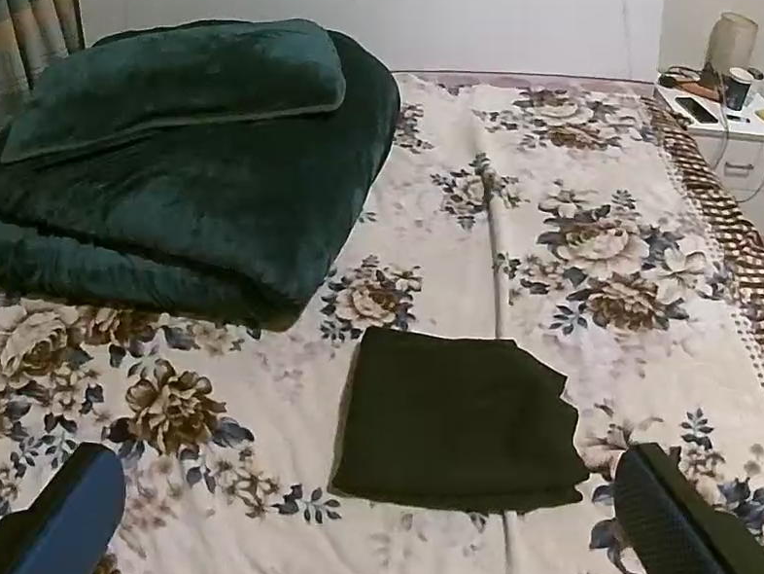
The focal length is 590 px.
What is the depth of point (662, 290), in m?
0.87
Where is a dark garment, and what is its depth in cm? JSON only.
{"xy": [467, 426], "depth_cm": 71.0}
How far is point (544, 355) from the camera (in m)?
0.79
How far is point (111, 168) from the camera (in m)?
0.91
